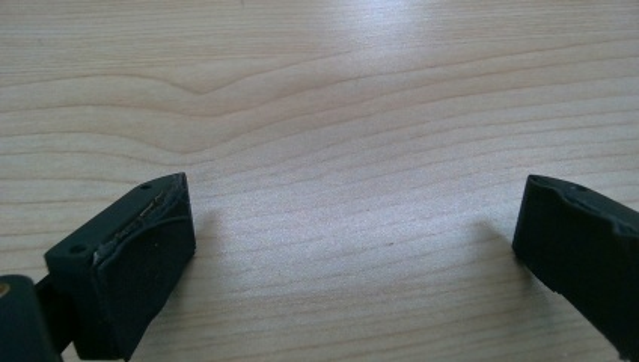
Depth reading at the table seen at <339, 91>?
That's 0.119 metres.
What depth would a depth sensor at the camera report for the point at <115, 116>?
Depth: 0.116 metres.
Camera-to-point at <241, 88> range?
I'd say 0.120 metres.
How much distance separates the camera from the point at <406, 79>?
It's roughly 0.121 metres from the lens.
